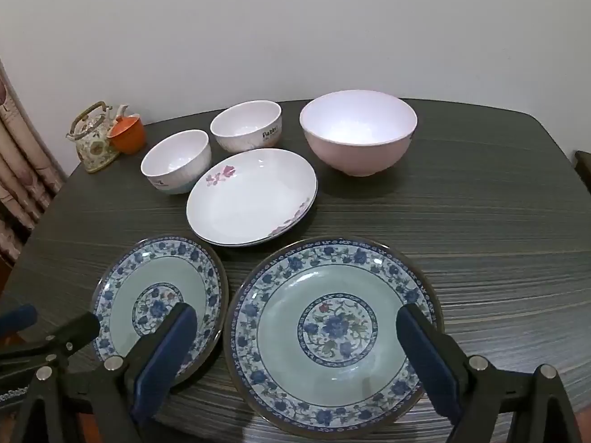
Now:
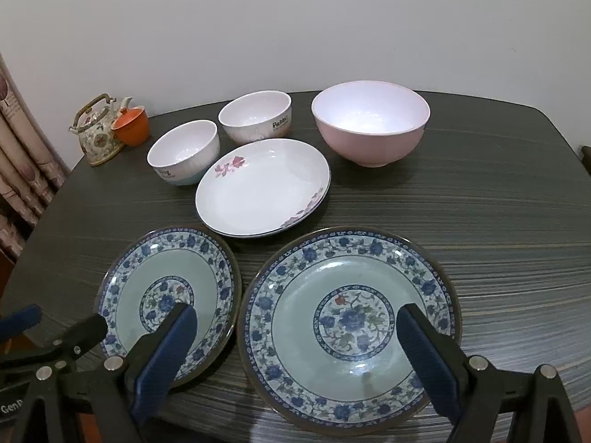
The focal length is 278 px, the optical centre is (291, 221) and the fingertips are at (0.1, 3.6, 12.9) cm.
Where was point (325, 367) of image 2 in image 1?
[308, 373]
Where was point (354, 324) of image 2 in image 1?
[337, 331]
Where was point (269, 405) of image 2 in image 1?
[254, 409]
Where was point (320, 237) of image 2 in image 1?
[305, 247]
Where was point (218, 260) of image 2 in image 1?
[207, 268]
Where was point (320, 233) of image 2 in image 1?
[305, 243]
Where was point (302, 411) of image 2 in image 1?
[284, 415]
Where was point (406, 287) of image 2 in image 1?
[389, 295]
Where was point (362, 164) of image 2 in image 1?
[350, 174]
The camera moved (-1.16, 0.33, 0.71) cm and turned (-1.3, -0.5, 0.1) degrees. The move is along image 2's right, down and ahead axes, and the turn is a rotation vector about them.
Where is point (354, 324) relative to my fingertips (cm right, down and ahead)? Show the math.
Match in image 1: (337, 331)
Lens distortion: too large to triangulate
Estimated depth ≈ 22.7 cm
Right of the camera ≈ 5.5 cm
Down from the camera ≈ 9.0 cm
Offset = (right, down, depth) - fingertips = (5.5, 9.0, 22.7) - (0.1, 3.6, 12.9) = (5.4, 5.4, 9.8) cm
Between the fingers? no
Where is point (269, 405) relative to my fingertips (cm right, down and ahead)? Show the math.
Match in image 1: (254, 409)
Lens distortion: too large to triangulate
Estimated depth ≈ 18.0 cm
Right of the camera ≈ -1.7 cm
Down from the camera ≈ 14.3 cm
Offset = (right, down, depth) - fingertips = (-1.7, 14.3, 18.0) - (0.1, 3.6, 12.9) = (-1.8, 10.7, 5.1) cm
Between the fingers? no
